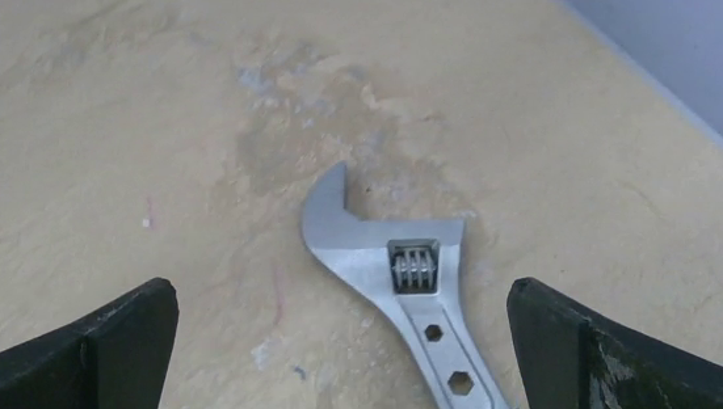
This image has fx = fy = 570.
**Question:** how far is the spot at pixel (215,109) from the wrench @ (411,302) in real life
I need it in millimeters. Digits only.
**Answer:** 143

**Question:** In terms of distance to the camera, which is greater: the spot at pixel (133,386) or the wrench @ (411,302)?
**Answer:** wrench @ (411,302)

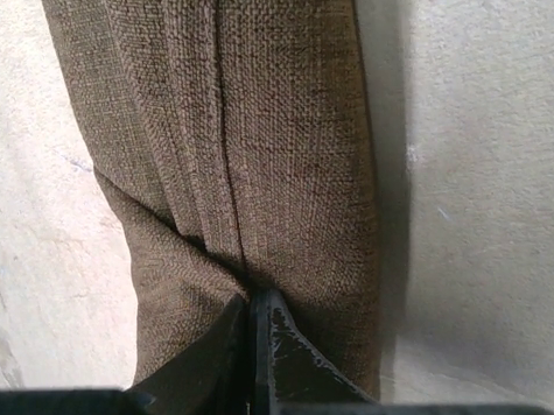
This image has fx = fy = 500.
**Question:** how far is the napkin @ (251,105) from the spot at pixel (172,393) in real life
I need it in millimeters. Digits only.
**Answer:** 65

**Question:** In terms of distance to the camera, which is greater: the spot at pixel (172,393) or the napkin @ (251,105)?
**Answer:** napkin @ (251,105)

